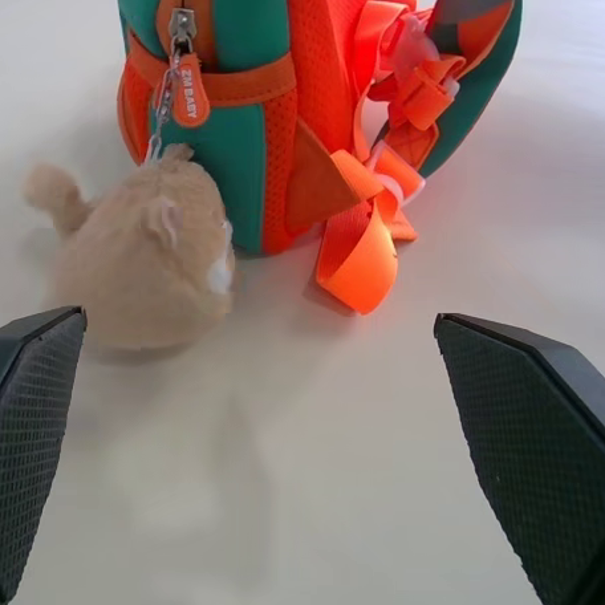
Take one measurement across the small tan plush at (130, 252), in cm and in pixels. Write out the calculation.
Real span ≈ 6.4 cm
Edge pixels: (56, 263), (231, 238)
Span in pixels = sqrt((231 - 56)^2 + (263 - 238)^2) = 177 px
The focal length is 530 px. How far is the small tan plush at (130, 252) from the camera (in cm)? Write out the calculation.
Depth = focal length * real span / span in pixels = 530 * 6.4 / 177 = 19.2 cm
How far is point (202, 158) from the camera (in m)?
0.206
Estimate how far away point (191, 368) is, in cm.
21.5
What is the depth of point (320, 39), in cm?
18.6
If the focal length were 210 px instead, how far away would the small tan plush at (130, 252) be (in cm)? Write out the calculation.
Depth = focal length * real span / span in pixels = 210 * 6.4 / 177 = 7.6 cm
